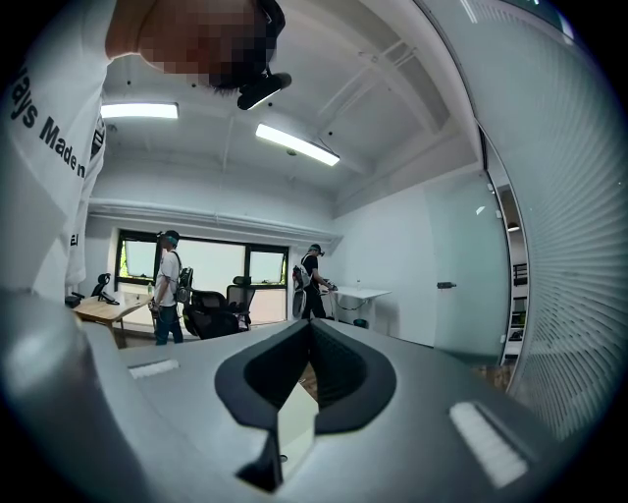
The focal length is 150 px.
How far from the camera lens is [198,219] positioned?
191.5 centimetres

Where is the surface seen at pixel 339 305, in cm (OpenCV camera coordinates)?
(59.3, 123.8, 309.2)

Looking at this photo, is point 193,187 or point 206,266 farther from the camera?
point 206,266

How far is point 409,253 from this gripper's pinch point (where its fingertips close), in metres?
2.324

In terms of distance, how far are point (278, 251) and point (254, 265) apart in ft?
1.934

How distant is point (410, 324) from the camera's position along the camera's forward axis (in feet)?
5.830

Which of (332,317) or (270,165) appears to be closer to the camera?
(270,165)

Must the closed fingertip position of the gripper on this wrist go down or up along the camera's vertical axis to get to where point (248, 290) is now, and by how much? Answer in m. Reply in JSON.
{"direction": "down", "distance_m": 0.617}

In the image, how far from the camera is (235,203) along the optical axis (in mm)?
2457

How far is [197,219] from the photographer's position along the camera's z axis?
1.897 meters

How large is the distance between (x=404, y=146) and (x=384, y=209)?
3.896ft

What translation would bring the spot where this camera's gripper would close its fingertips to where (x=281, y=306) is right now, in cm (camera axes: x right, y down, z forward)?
(-67.2, 123.1, 303.9)

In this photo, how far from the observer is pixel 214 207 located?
2.262m

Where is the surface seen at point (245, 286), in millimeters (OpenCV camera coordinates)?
(-1060, 615, 2243)

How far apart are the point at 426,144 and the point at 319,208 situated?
7.987ft

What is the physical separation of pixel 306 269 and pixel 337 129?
7.504ft

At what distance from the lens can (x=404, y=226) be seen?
6.683ft

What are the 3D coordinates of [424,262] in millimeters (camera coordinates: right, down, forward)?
(1530, 199, 1737)

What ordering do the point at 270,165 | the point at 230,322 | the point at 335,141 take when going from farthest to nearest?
the point at 270,165, the point at 335,141, the point at 230,322

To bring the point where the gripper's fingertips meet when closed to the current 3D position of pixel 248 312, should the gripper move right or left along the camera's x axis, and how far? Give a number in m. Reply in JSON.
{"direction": "left", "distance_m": 0.827}

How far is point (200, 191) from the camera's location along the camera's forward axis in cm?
214.5

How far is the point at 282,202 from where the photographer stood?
9.585 ft

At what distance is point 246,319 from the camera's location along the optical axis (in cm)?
186.2

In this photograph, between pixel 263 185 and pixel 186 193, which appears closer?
pixel 186 193

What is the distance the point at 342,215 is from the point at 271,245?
1.713m

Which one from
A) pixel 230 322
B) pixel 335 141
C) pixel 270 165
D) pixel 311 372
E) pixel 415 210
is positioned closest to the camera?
pixel 230 322

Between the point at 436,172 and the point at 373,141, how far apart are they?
115.3cm
